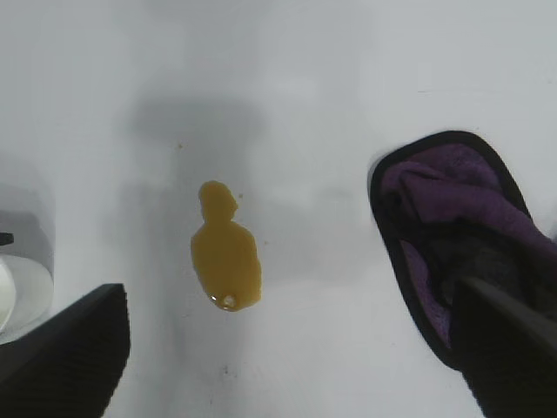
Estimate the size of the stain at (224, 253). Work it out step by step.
Physical size ≈ 8.7 cm
Edge pixels: (209, 182), (236, 310)
Size in pixels = √((236 - 209)² + (310 - 182)²) = 131 px
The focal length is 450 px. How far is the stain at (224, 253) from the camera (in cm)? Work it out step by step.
Distance from the camera = focal length · physical size / size in pixels = 450 · 8.7 / 131 = 29.9 cm
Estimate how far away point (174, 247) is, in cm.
30.4
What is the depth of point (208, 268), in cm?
29.2
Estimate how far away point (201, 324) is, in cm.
29.1
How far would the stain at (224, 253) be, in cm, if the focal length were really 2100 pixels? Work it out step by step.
Distance from the camera = focal length · physical size / size in pixels = 2100 · 8.7 / 131 = 139.5 cm
